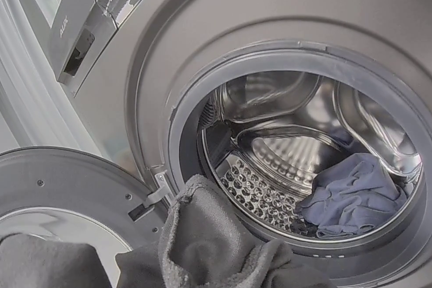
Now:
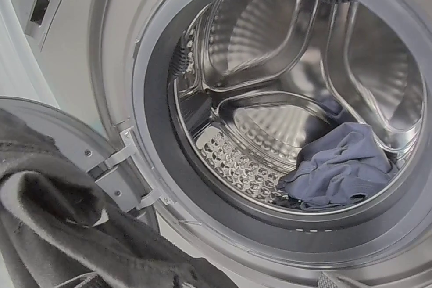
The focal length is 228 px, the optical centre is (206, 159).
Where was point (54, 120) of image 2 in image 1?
[96, 168]
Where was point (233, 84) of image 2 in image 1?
[251, 116]
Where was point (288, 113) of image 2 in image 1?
[302, 141]
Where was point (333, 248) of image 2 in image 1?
[345, 274]
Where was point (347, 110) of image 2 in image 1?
[357, 140]
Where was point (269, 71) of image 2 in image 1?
[285, 105]
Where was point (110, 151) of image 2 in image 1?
[146, 192]
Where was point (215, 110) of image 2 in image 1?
[234, 140]
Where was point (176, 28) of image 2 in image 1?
[208, 95]
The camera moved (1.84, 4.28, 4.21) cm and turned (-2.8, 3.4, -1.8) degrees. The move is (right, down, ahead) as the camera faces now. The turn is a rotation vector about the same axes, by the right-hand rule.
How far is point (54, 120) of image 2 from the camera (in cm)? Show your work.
Same point in image 1: (96, 168)
Lens distortion: too large to triangulate
Depth by eye ≈ 25.3 cm
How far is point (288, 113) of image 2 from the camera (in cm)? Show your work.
Same point in image 1: (302, 141)
Lens distortion: too large to triangulate
Depth by eye ≈ 47.4 cm
